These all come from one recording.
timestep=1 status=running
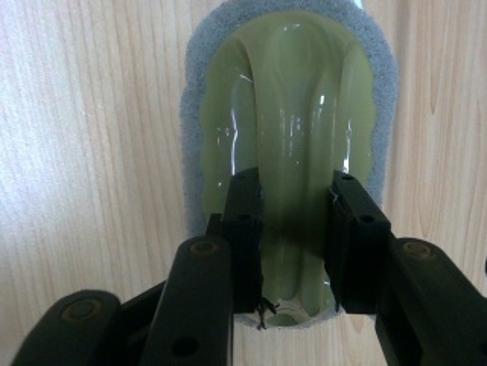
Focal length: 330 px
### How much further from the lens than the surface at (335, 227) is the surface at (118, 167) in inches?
around 3.5 in

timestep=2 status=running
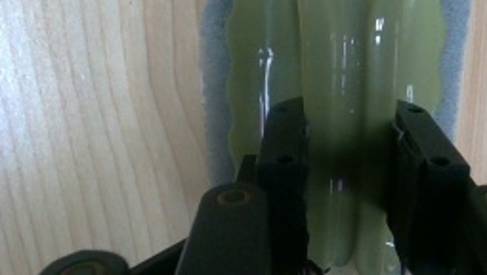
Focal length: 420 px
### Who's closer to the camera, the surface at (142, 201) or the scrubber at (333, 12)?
the scrubber at (333, 12)

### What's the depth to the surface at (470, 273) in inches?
around 2.6 in

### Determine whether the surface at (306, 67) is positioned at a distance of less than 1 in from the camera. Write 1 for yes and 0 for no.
0

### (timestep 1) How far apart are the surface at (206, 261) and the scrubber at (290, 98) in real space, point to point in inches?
around 1.7 in

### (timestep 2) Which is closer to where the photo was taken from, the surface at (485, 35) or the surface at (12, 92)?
the surface at (12, 92)

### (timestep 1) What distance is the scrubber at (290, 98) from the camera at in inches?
around 3.2 in

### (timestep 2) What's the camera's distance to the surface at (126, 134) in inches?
around 6.3 in

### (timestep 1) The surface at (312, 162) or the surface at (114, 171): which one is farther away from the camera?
the surface at (114, 171)

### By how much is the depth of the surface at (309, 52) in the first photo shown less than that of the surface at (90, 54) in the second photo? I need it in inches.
2.7 in

